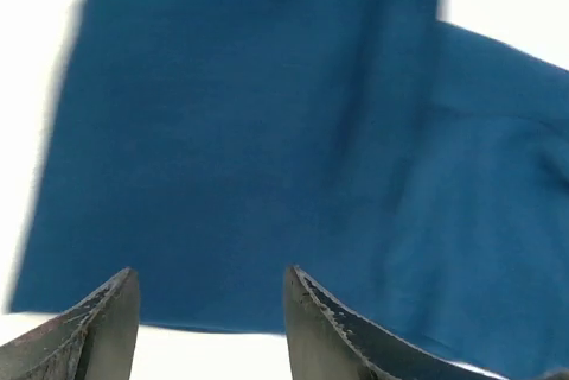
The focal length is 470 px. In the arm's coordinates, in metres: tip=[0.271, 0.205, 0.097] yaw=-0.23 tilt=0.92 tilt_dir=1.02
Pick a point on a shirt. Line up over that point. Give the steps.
Shirt: pixel (260, 144)
Spot straight below the gripper: (150, 257)
Offset right in the picture ≈ 0.058 m
Offset up in the picture ≈ 0.057 m
Picture right, in the arm's axes = (cos(yaw), sin(yaw)) = (cos(-0.23), sin(-0.23)) = (0.974, -0.228)
Picture up, in the arm's axes = (-sin(yaw), cos(yaw)) = (0.228, 0.974)
Move = offset right × picture right + offset up × picture up = 0.058 × (0.974, -0.228) + 0.057 × (0.228, 0.974) = (0.069, 0.042) m
New position = tip + move = (0.271, 0.205) + (0.069, 0.042) = (0.340, 0.247) m
Distance to move = √(0.069² + 0.042²) = 0.081 m
Lined up already (within 0.02 m)? 0.081 ≥ 0.02, so no
